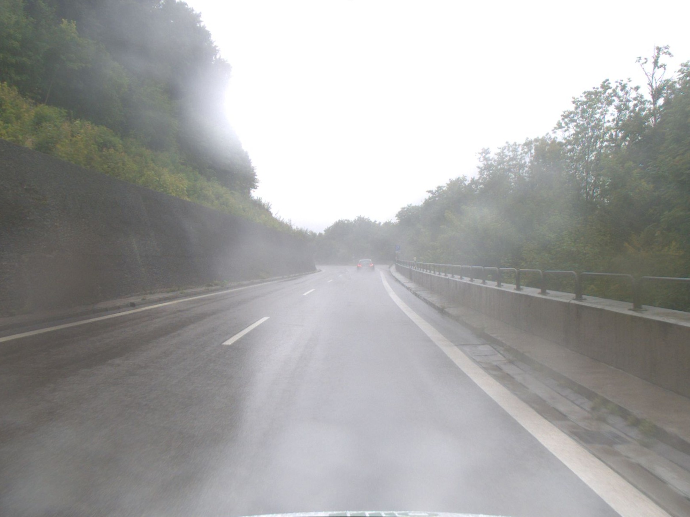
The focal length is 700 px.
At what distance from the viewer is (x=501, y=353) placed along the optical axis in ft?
37.3

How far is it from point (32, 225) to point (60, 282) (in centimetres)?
168

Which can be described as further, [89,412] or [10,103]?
[10,103]

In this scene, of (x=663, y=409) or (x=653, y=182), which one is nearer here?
(x=663, y=409)

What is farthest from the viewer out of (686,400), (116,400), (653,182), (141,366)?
(653,182)

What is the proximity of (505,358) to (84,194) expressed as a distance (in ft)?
55.5

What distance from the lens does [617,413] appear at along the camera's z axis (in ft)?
22.2

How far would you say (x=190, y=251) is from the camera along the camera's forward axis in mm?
34920

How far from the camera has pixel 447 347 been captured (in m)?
12.3

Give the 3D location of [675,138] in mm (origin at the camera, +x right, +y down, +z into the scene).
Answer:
(9172, -3171, 19256)

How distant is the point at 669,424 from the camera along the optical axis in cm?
591

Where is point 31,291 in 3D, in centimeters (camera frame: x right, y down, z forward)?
(-771, 77, 1714)

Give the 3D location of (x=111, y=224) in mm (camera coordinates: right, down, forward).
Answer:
(-8276, -1159, 24637)

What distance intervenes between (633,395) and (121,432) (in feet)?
16.6

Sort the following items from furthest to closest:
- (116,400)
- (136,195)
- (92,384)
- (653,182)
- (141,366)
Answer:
(136,195)
(653,182)
(141,366)
(92,384)
(116,400)

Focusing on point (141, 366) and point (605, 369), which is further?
point (141, 366)

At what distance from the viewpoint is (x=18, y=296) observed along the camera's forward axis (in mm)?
16356

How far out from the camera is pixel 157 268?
28704 millimetres

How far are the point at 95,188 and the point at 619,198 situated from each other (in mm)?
17531

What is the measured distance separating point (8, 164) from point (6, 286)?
3.73 m

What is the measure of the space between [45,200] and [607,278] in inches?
667

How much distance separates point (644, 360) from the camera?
7969 millimetres

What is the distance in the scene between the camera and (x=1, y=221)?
17122mm
